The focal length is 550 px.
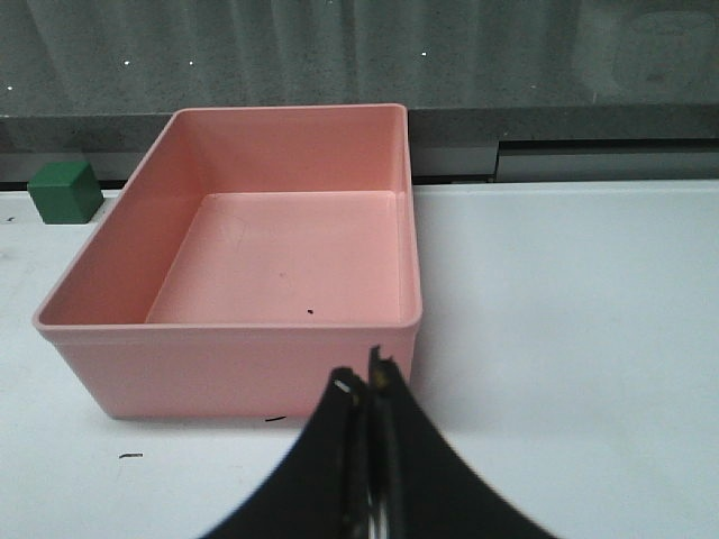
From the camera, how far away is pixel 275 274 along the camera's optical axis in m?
0.523

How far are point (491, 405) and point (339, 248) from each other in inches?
8.66

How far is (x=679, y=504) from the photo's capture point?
0.342 meters

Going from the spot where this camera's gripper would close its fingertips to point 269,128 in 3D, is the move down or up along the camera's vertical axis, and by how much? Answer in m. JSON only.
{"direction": "up", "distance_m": 0.168}

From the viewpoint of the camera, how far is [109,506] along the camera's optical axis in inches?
14.00

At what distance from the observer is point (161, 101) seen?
2.033 ft

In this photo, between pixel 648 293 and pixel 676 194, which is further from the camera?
pixel 676 194

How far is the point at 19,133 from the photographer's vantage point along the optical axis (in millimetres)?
616

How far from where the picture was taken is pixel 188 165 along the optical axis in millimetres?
591

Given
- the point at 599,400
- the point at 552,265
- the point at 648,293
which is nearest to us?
the point at 599,400

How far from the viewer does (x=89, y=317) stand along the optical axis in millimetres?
399

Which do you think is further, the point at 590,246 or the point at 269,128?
the point at 269,128

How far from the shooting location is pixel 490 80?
2.083ft

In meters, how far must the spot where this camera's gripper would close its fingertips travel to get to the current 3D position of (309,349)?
0.232

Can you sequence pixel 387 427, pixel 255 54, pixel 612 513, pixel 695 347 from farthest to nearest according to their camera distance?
pixel 255 54 → pixel 695 347 → pixel 612 513 → pixel 387 427

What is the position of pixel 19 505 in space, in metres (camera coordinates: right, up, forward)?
(-0.216, -0.160, 0.357)

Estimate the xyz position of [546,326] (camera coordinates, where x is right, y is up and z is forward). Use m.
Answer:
(0.159, -0.058, 0.463)

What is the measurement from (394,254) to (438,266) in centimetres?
4.4

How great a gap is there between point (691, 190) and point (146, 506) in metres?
0.609

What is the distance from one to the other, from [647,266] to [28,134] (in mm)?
656

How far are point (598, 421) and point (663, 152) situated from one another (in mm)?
364

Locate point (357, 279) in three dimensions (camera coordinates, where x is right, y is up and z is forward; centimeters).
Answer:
(0.2, -2.1, 51.5)

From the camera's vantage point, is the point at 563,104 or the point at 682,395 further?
the point at 563,104

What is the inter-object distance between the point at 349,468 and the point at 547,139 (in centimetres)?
58.7

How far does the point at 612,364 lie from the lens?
43.0 centimetres

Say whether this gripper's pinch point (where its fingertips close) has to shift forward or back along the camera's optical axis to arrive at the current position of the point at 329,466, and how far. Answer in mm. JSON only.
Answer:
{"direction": "back", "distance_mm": 40}

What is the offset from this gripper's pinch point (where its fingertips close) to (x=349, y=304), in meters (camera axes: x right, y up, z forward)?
(-0.008, -0.011, 0.372)
